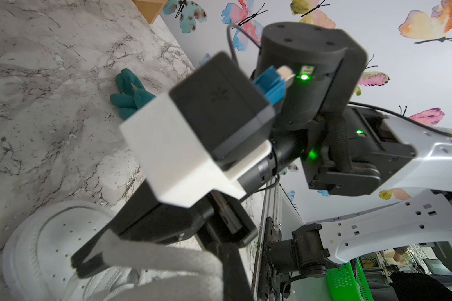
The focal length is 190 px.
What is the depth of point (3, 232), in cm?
16.4
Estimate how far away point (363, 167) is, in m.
0.16
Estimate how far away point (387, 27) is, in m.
0.45
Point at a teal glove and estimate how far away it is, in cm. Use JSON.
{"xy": [133, 97], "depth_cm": 29.9}
